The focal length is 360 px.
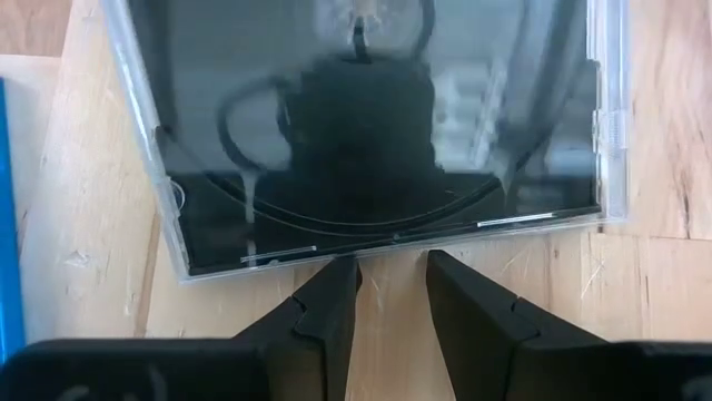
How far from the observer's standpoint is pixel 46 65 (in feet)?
0.357

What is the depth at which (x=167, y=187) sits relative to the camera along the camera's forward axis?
101mm

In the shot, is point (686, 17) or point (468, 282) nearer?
point (468, 282)

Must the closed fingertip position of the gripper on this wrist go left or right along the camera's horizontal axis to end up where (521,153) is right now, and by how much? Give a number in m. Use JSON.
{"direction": "right", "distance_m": 0.035}

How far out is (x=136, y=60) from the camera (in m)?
0.104

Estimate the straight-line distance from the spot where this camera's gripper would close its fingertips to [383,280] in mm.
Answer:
13

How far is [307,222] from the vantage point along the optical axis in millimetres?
99

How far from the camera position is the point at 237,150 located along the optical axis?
102mm

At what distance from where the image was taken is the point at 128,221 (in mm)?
102

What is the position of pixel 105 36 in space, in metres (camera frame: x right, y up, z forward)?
(-0.076, 0.050, 0.108)

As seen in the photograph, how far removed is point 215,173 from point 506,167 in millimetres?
81

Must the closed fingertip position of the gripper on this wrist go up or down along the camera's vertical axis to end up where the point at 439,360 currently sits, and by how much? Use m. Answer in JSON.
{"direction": "down", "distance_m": 0.023}

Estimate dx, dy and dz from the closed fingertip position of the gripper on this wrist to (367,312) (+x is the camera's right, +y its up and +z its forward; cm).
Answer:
(-0.8, -1.1, -1.3)

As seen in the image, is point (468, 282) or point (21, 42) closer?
point (468, 282)

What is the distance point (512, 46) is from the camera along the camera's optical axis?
0.102 m

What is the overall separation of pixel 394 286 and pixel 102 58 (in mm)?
109

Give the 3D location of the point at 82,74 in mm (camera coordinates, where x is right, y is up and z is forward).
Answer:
(-82, 38, 107)

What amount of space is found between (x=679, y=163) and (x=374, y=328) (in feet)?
0.310

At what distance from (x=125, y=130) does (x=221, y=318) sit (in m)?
0.061

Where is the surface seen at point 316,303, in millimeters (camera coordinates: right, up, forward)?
(-8, -20, 71)

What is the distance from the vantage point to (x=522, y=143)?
100 mm

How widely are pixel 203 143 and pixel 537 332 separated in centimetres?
9.3

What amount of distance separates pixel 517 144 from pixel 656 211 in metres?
0.041

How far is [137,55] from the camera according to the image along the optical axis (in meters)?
0.104
